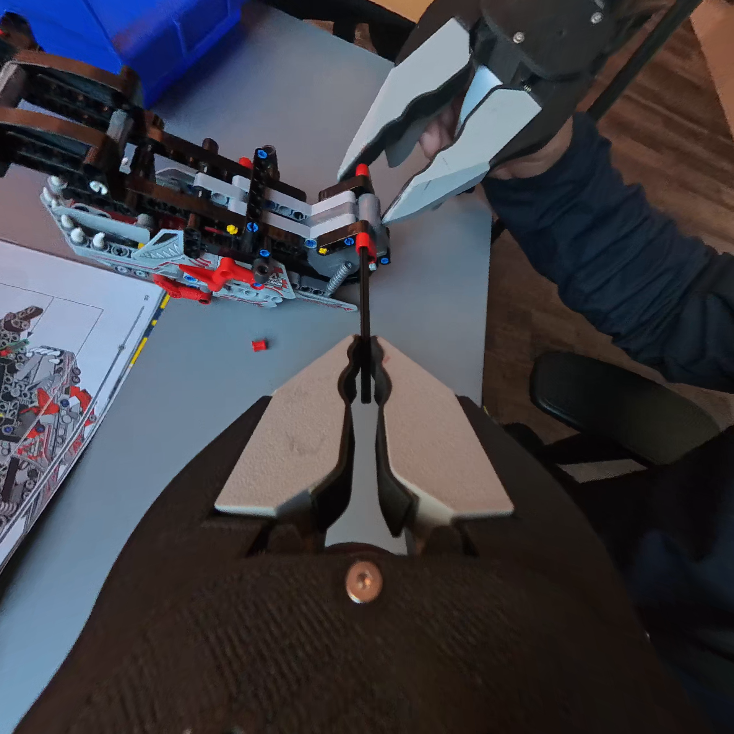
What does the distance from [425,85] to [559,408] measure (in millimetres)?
287

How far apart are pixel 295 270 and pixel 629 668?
0.19 m

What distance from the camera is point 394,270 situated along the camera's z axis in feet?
0.84

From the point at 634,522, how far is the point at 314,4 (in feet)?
1.99

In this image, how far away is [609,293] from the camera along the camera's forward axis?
28.8 centimetres

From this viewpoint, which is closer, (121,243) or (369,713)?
(369,713)

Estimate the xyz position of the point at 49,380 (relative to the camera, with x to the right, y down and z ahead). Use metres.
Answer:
(-0.176, 0.008, 0.170)

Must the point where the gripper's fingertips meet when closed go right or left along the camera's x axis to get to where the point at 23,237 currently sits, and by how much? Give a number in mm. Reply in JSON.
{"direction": "left", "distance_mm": 215}

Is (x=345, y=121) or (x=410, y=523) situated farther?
(x=345, y=121)

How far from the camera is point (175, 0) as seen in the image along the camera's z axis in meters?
0.22

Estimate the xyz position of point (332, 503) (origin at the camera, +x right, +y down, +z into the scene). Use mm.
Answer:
(-8, 32, 72)

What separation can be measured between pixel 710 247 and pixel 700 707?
33.7cm

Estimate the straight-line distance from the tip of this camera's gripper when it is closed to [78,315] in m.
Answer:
0.18

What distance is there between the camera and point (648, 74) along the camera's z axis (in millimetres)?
2302

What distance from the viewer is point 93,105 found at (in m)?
0.12

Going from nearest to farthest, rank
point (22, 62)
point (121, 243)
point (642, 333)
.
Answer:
1. point (22, 62)
2. point (121, 243)
3. point (642, 333)

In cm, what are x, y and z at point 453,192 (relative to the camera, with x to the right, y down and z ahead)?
(4.9, -9.9, 17.4)

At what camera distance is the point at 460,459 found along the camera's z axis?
7.5 cm

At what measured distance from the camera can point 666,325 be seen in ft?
0.95

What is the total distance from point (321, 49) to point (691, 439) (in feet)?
1.86

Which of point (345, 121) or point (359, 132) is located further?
point (345, 121)

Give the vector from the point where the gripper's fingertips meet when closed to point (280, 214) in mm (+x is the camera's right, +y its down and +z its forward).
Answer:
(-48, -69, 18)

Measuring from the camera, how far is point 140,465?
0.17 m

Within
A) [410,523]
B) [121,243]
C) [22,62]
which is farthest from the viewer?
[121,243]

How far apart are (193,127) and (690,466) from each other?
0.49 metres

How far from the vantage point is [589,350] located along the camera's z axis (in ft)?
4.08

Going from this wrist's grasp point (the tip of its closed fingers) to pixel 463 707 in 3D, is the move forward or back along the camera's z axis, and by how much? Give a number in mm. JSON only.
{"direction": "back", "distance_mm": 114}
